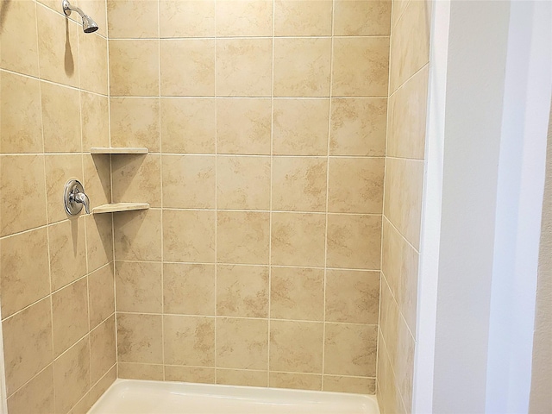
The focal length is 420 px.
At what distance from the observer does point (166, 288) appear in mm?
1863

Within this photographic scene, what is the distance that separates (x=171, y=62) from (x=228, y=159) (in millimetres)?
464

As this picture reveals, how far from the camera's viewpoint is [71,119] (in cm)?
151

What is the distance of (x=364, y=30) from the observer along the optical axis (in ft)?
5.49

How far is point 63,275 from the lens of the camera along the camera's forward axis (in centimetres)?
148

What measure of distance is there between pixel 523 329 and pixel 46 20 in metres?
1.55

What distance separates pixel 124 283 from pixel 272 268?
666 millimetres

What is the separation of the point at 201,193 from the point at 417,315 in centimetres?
108

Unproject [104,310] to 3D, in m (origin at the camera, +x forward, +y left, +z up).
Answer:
(1.80, 0.73, -0.44)

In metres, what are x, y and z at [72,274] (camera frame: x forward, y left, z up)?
(1.54, 0.74, -0.25)

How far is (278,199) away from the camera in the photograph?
1779 mm

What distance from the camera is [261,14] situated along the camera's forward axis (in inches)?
66.9

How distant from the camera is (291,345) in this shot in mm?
1841

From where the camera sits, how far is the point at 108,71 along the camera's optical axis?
178cm

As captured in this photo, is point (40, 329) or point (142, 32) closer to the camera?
point (40, 329)

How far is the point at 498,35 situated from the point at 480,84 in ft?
0.32

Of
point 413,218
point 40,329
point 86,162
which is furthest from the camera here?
point 86,162

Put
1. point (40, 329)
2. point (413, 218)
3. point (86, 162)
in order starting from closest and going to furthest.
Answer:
point (413, 218) → point (40, 329) → point (86, 162)

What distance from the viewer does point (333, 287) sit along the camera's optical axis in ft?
5.90

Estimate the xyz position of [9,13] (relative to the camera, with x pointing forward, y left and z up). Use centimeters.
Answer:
(120, 75, 55)

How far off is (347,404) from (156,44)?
1709 mm
